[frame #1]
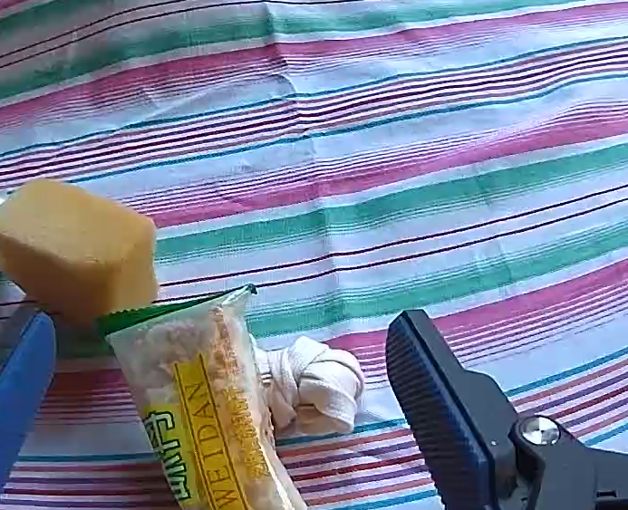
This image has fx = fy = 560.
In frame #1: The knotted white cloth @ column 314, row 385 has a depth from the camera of 192 millimeters.
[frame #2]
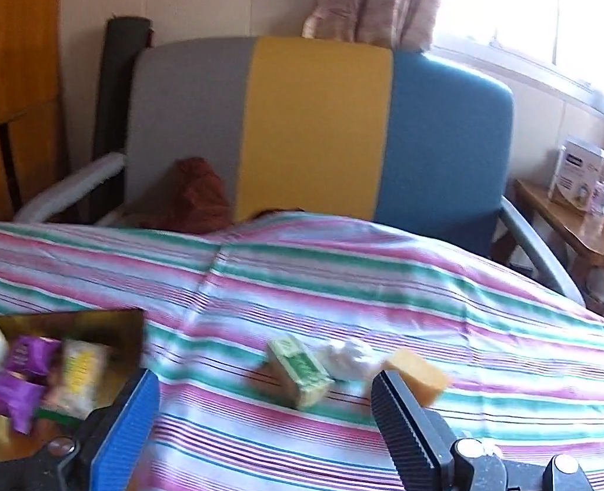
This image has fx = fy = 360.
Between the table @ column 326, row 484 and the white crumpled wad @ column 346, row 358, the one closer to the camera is the table.
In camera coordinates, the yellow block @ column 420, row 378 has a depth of 302 millimeters.
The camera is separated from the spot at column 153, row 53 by 943 millimeters.
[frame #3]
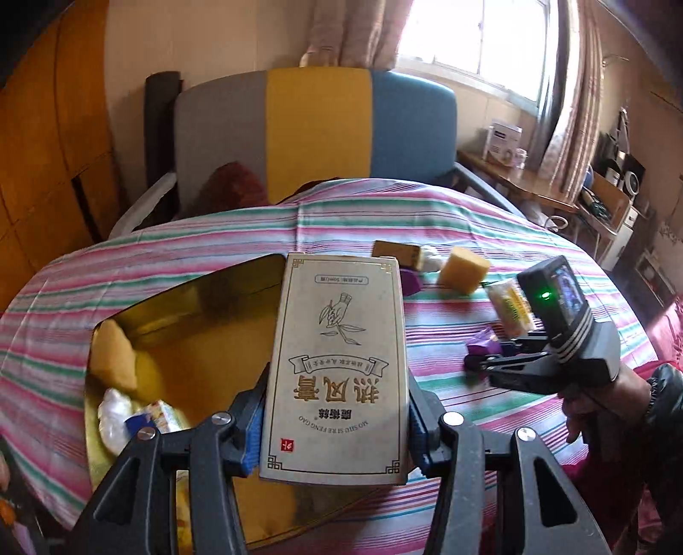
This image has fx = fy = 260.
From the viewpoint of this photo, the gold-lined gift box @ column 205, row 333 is 290 millimeters away.
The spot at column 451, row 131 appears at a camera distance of 835 millimeters.
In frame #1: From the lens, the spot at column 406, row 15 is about 326 millimeters away.
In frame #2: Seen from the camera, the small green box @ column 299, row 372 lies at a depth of 322 millimeters.
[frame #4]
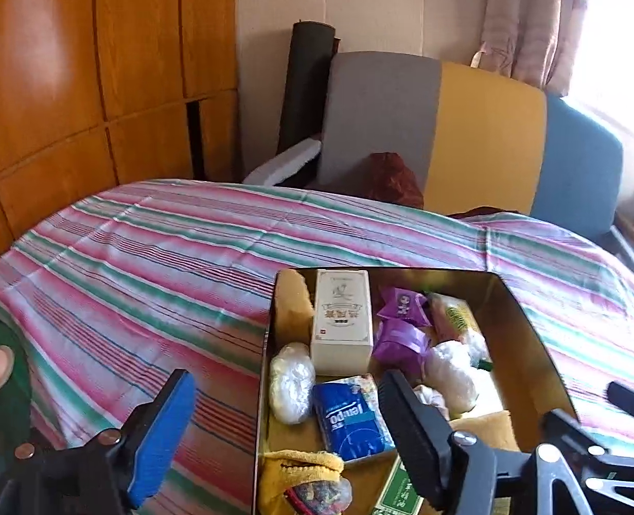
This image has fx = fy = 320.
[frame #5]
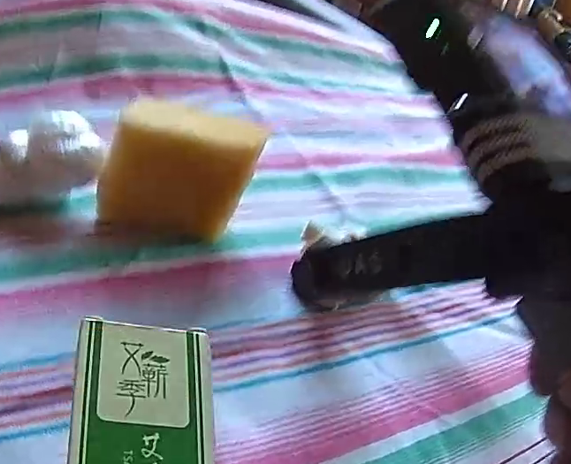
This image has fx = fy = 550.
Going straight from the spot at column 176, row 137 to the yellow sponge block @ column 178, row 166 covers 14 millimeters.
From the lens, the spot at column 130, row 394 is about 104 millimeters away.
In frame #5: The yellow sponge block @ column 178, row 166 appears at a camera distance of 248 millimeters.
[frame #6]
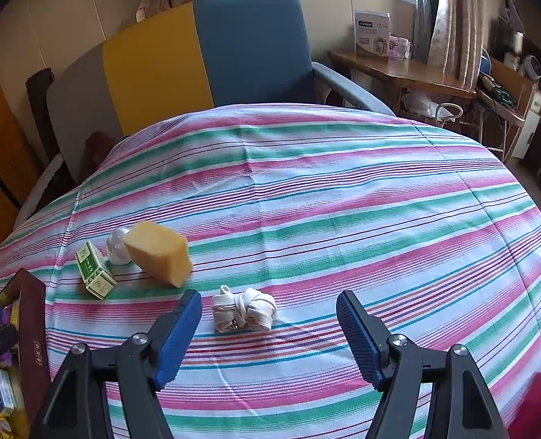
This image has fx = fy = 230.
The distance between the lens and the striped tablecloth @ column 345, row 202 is 263 millimeters.
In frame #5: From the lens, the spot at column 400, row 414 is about 223 millimeters away.
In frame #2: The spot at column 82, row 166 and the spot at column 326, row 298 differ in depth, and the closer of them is the spot at column 326, row 298.
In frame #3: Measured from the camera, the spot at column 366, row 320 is 103 millimeters away.
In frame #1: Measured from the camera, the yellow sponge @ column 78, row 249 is 194 millimeters away.
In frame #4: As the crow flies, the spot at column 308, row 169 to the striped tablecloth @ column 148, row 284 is 835 millimeters.
